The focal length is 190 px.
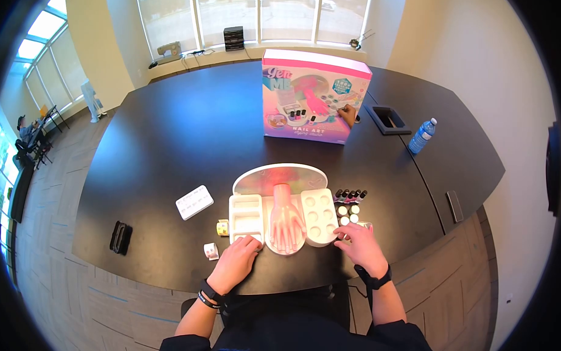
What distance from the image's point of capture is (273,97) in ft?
1.74

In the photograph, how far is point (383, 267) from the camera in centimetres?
32.2

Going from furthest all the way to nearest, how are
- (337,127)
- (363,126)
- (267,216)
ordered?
(363,126)
(337,127)
(267,216)

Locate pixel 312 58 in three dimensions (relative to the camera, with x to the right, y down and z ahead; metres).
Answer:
(0.089, -0.317, 0.432)

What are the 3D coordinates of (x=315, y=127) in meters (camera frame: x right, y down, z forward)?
(0.121, -0.165, 0.623)

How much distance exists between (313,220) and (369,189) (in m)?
0.25

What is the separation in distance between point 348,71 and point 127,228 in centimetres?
84.1

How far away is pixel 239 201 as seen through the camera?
50.7 cm

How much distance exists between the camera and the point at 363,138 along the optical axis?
2.361 feet

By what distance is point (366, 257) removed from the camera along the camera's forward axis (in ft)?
1.12

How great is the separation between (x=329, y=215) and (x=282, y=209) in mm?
130

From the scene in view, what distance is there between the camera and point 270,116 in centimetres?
59.7

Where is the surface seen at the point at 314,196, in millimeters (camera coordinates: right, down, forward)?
(95, 60, 517)

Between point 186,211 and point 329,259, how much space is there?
0.44 m

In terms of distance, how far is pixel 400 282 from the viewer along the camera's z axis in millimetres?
1059

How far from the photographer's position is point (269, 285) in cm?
42.5

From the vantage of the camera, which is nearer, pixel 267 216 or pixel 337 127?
pixel 267 216

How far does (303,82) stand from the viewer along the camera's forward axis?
0.48 m

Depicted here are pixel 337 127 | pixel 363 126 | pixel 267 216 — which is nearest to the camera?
pixel 267 216

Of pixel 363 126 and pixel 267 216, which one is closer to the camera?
pixel 267 216

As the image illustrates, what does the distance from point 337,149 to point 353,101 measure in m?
0.22

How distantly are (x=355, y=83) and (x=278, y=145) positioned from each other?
361 millimetres
